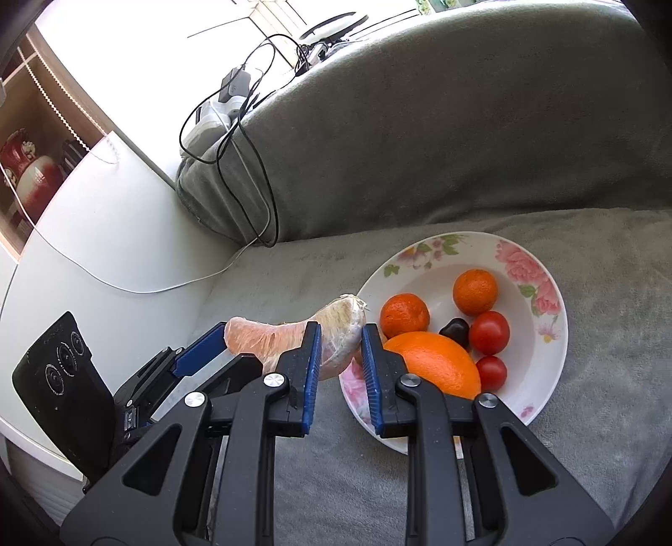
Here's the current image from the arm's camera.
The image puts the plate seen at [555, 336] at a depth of 119 millimetres.
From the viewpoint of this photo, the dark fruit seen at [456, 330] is 169 millimetres away.
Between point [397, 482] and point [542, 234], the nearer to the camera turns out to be point [397, 482].
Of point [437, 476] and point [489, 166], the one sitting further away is point [489, 166].
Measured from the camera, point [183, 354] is 156 millimetres away.
